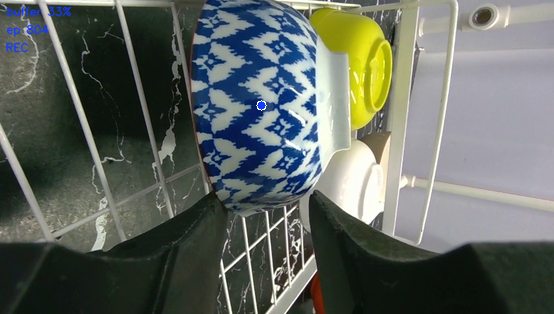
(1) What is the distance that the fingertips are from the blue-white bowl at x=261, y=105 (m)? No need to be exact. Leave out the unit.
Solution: 0.07
